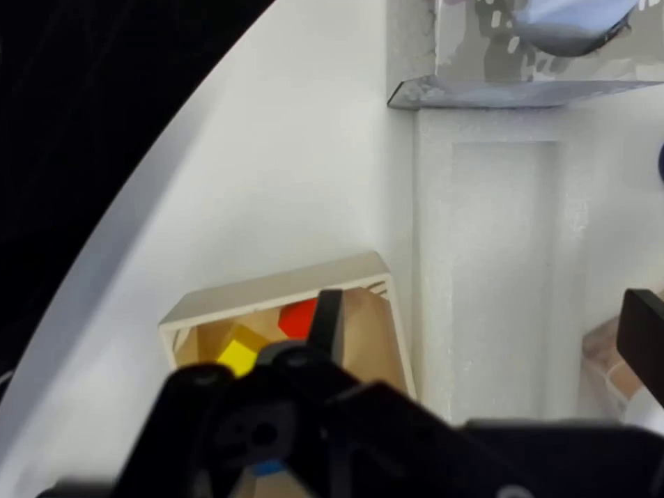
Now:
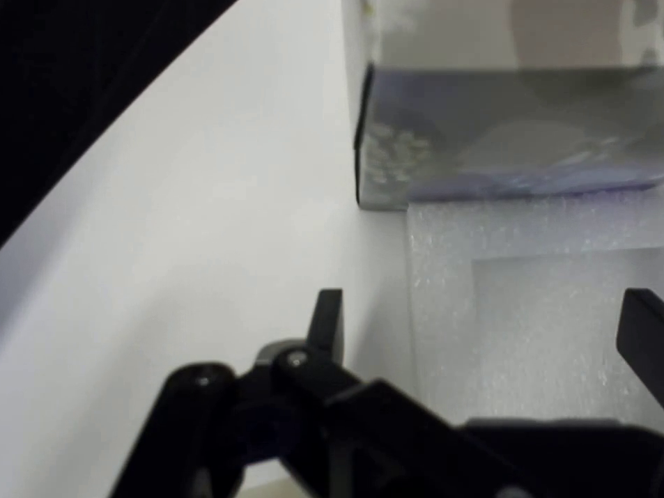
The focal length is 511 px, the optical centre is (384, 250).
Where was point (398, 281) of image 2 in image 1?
[408, 153]
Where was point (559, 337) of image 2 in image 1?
[494, 189]
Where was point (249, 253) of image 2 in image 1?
[325, 133]
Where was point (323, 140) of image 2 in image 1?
[370, 66]
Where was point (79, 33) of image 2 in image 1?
out of view
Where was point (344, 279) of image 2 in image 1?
[378, 150]
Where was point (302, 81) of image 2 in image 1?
[358, 27]
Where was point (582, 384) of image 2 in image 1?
[503, 215]
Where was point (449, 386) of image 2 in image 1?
[433, 212]
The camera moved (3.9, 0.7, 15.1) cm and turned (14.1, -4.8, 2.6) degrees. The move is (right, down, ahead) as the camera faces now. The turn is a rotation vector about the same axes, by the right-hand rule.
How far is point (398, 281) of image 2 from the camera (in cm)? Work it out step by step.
In image 1: (408, 153)
Lens distortion: small
With the camera's turn undone = (408, 153) rotated by (-14.1, 4.8, -2.6) degrees = (449, 278)
Disparity in x = 449 − 398 = 51 px
Pixels from centre = 449 − 384 = 65 px
Depth = (focal length × move right − pixels from centre × move ahead) ÷ disparity = (511 × 3.9 − 65 × 15.1) ÷ 51 = (1992.9 − 981.5) ÷ 51 = 1011.4 ÷ 51 = 19.8 cm
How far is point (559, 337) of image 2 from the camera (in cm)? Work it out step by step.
In image 1: (494, 189)
Lens distortion: small
With the camera's turn undone = (494, 189) rotated by (-14.1, 4.8, -2.6) degrees = (540, 309)
Disparity in y = 309 − 337 = -28 px
Pixels from centre = 309 − 250 = 59 px
Depth = (focal length × move down − pixels from centre × move ahead) ÷ disparity = (511 × 0.7 − 59 × 15.1) ÷ (-28) = (357.7 − 890.9) ÷ (-28) = -533.2 ÷ (-28) = 19.0 cm
